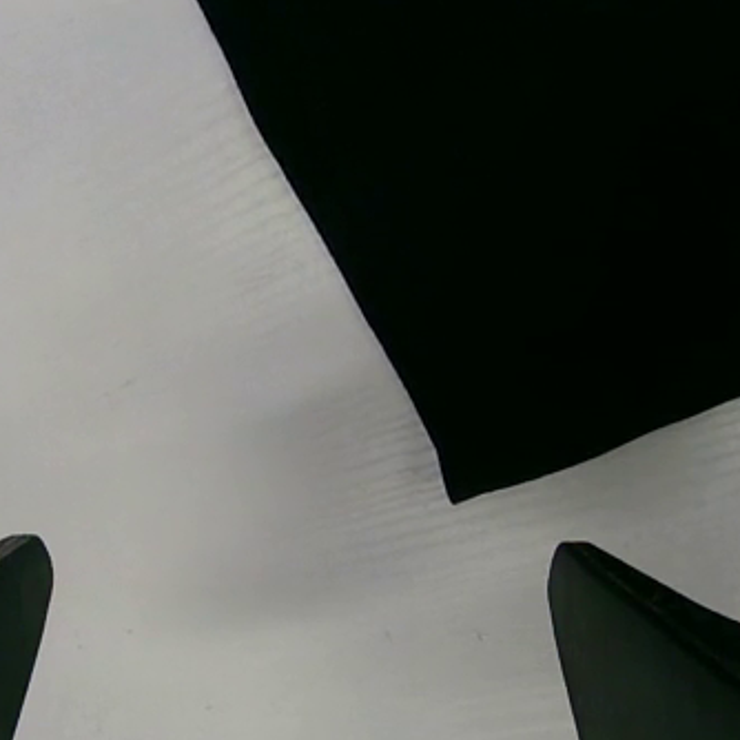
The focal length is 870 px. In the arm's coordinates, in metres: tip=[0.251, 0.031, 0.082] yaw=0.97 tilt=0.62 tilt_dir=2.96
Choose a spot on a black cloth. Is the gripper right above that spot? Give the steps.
Black cloth: at (632, 171)
Spot straight below the gripper: (389, 440)
Offset right in the picture ~ 0.050 m
Offset up in the picture ~ 0.063 m
Picture right, in the arm's axes = (cos(yaw), sin(yaw)) = (cos(0.97), sin(0.97)) = (0.565, 0.825)
Picture up, in the arm's axes = (-sin(yaw), cos(yaw)) = (-0.825, 0.565)
Move = offset right * picture right + offset up * picture up = 0.050 * (0.565, 0.825) + 0.063 * (-0.825, 0.565) = (-0.024, 0.077) m
New position = tip + move = (0.251, 0.031) + (-0.024, 0.077) = (0.227, 0.108) m
Distance to move = sqrt((-0.024)**2 + 0.077**2) = 0.081 m
Lined up (within 0.02 m)? 0.081 >= 0.02, so no
